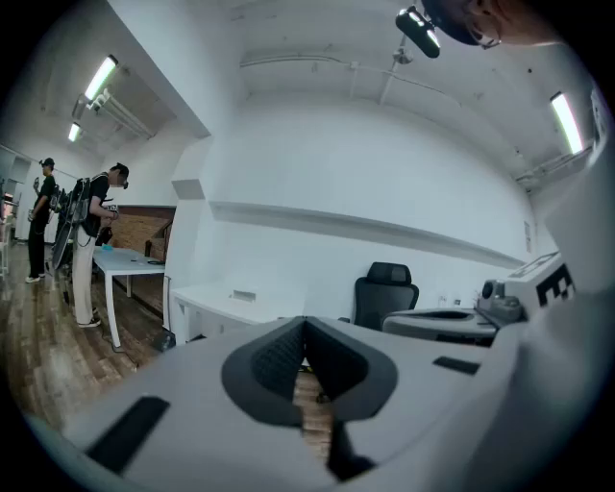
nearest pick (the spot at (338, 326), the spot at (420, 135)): spot at (338, 326)
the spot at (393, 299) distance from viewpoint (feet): 4
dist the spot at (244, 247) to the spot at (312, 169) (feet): 3
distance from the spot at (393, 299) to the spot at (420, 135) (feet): 6
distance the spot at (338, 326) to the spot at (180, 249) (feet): 5
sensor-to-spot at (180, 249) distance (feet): 4
